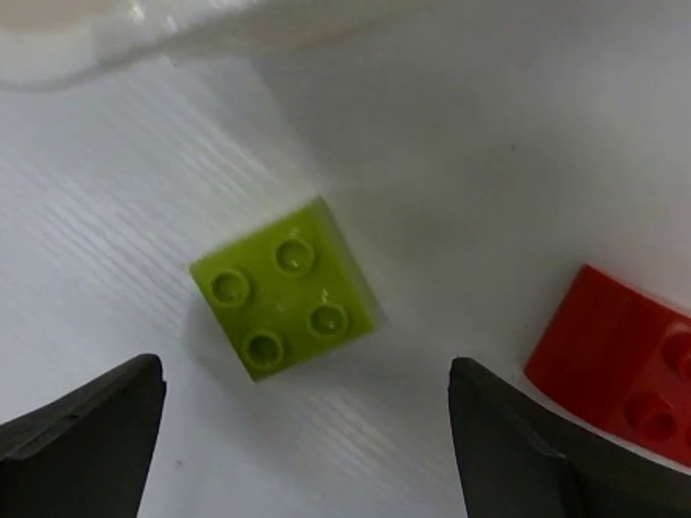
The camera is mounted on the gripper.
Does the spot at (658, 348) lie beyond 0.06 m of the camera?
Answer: yes
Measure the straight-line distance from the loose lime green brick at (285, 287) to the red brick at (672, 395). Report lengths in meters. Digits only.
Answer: 0.090
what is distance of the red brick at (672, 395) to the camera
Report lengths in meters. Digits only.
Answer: 0.138
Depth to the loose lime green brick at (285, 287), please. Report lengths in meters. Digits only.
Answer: 0.136
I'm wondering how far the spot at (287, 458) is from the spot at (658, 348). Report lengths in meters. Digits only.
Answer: 0.097
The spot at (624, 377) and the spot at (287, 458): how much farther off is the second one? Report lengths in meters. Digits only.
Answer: 0.029
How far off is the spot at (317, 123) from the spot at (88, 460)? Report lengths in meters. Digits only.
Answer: 0.088
